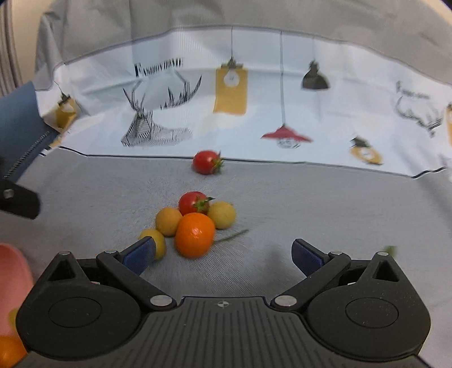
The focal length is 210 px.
Teleop here, how wide is the red tomato at pixel (208, 162) so I can set the jaws? Measure in cm.
3.7 cm
What width must the gripper clear to close on the orange at pixel (193, 240)? Measure in cm.
3.2 cm
The red tomato at pixel (208, 162) and the orange at pixel (193, 240): which one is nearer to the camera?
The orange
